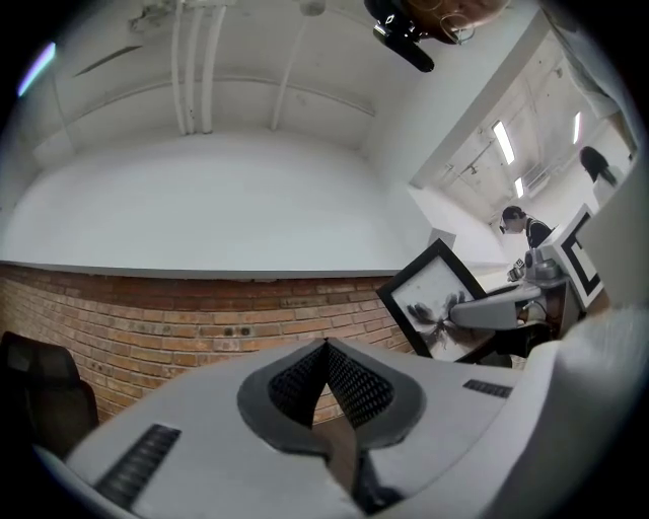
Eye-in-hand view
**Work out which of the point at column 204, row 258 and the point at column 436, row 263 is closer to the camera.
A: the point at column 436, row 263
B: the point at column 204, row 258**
A

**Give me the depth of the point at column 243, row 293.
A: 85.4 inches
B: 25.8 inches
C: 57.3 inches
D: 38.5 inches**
B

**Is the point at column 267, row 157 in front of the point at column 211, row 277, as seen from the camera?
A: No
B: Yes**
A

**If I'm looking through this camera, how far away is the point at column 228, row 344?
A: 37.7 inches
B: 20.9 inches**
B

